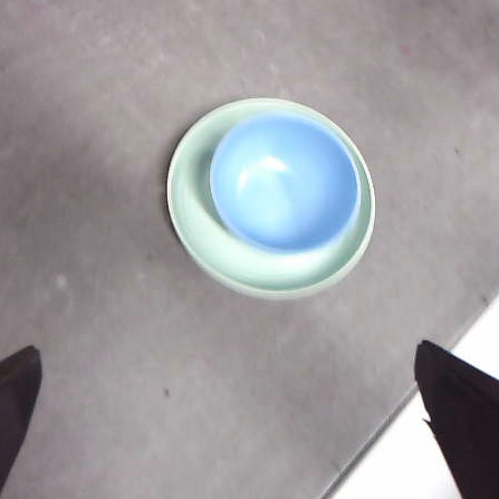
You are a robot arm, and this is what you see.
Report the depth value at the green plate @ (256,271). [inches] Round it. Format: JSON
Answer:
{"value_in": 19}
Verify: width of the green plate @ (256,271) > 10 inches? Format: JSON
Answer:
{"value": false}
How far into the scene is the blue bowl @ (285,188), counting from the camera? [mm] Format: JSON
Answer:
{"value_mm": 504}
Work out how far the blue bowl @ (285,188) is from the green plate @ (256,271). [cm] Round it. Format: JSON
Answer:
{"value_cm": 9}
